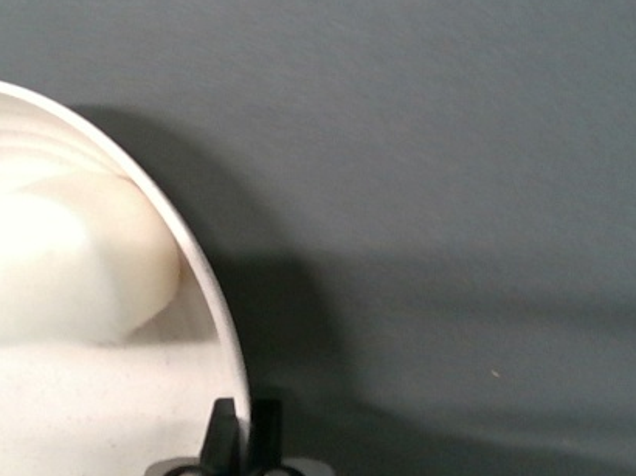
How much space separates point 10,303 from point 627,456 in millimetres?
163

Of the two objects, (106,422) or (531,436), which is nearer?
(531,436)

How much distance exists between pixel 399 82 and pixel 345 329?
0.07 meters

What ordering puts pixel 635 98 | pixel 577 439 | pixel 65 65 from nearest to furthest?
pixel 635 98, pixel 577 439, pixel 65 65

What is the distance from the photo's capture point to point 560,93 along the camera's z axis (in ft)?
0.46

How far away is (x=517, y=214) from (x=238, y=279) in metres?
0.08

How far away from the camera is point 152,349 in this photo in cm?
18.9

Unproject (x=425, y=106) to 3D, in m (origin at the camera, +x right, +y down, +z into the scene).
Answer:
(0.027, -0.033, 0.151)

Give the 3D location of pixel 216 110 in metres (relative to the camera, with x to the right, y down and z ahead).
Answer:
(-0.030, -0.037, 0.172)

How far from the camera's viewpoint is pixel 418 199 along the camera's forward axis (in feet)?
0.51

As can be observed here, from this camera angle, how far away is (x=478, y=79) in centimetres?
14.5

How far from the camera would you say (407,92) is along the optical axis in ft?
0.50

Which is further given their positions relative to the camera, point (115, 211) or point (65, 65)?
point (65, 65)

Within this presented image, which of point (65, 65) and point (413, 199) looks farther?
point (65, 65)

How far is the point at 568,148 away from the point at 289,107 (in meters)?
0.07

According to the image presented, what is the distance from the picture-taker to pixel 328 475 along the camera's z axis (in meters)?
0.13

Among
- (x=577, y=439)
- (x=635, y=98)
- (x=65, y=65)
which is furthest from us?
(x=65, y=65)

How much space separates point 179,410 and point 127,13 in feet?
0.40

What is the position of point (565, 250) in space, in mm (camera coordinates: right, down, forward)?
(58, 3, 147)

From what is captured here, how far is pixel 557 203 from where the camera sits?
0.14 m

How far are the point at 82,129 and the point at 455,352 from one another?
0.391 feet

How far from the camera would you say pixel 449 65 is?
147 mm

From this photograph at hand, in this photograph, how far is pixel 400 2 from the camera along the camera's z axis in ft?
0.48
